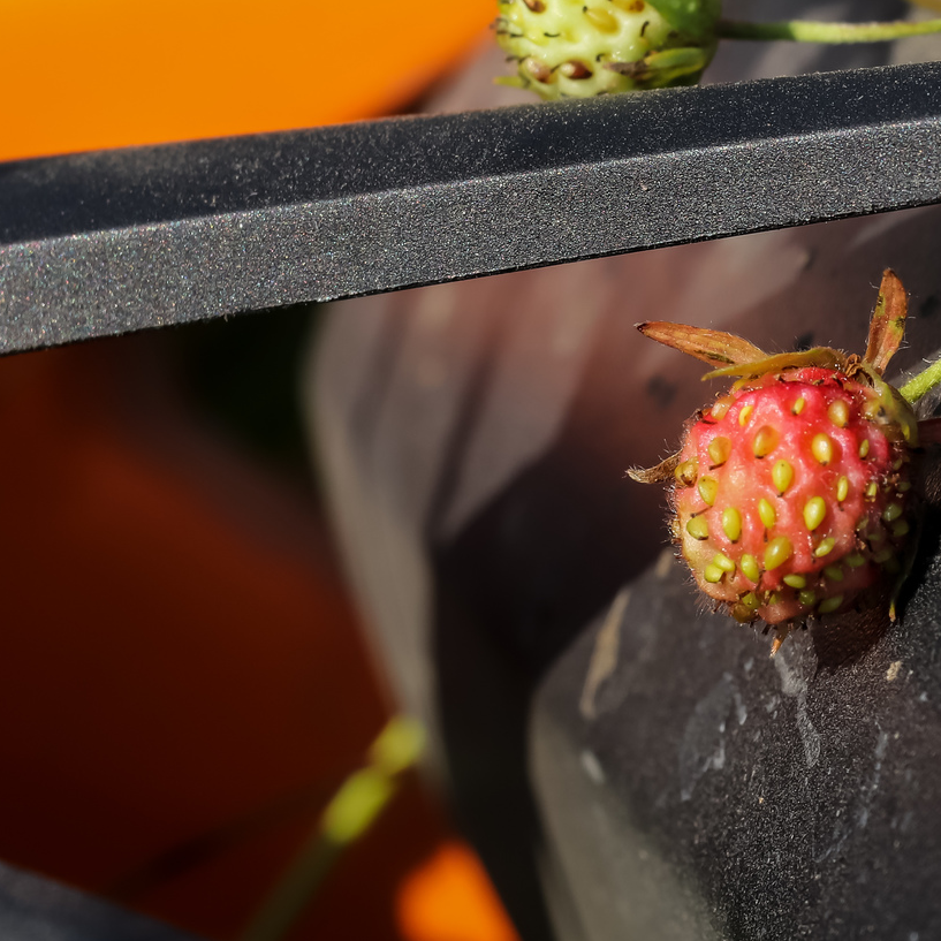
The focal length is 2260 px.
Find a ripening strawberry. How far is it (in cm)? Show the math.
Pixel: (797, 470)
Edges: (754, 616), (887, 272)
Span in pixels = √((887 - 754)² + (616 - 272)²) = 369 px
True span ≈ 1.7 cm
Distance = focal length × true span / span in pixels = 2260 × 1.7 / 369 = 10.4 cm
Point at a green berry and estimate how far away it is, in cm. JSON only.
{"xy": [608, 1], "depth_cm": 11.3}
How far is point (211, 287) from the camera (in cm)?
10.0
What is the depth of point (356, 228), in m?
0.10
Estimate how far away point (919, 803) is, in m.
0.10
